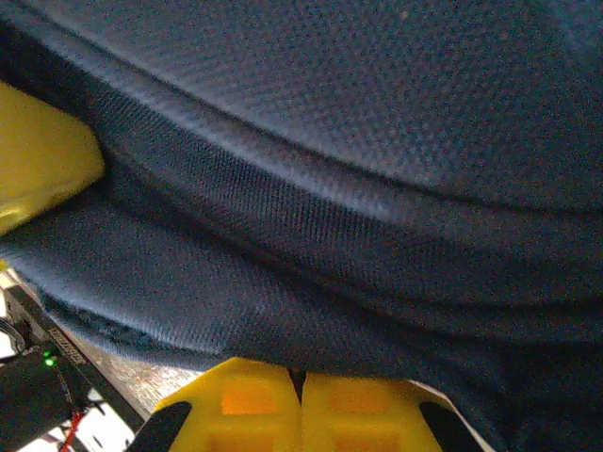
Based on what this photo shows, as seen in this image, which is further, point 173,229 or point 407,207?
point 173,229

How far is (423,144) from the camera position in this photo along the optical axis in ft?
0.198

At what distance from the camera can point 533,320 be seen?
7.3 centimetres

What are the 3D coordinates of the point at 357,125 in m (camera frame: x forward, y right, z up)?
(0.062, 0.009, 0.016)

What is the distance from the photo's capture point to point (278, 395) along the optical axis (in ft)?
0.220

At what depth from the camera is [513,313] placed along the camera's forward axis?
0.074 m

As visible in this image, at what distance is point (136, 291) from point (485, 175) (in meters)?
0.078

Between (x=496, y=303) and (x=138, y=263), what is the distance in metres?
0.081

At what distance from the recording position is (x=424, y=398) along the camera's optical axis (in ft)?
0.212

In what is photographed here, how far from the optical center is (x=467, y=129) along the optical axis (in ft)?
0.193

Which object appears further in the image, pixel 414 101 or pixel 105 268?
pixel 105 268

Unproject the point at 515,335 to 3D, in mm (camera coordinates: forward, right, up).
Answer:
(73, 42, -23)

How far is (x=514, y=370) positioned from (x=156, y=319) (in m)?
0.078

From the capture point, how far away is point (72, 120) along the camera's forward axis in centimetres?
9.3

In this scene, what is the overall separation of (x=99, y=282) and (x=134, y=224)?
0.016 metres

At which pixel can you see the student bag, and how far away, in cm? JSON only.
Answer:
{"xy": [359, 187], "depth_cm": 6.8}

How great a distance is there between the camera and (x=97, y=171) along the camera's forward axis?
0.095 m

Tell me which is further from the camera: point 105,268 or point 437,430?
point 105,268
